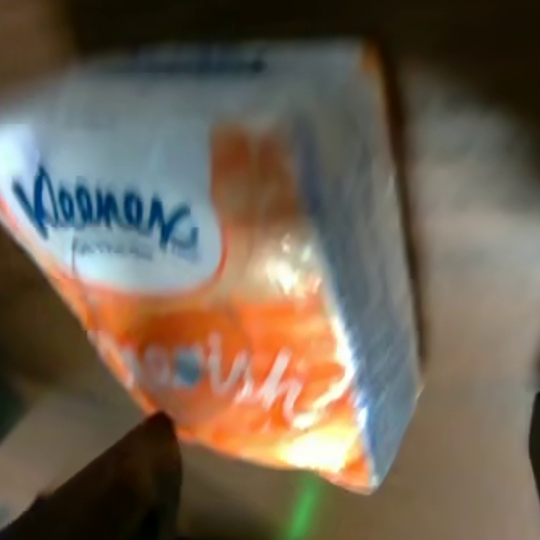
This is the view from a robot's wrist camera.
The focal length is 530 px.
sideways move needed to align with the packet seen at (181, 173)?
Left: 1.7 cm
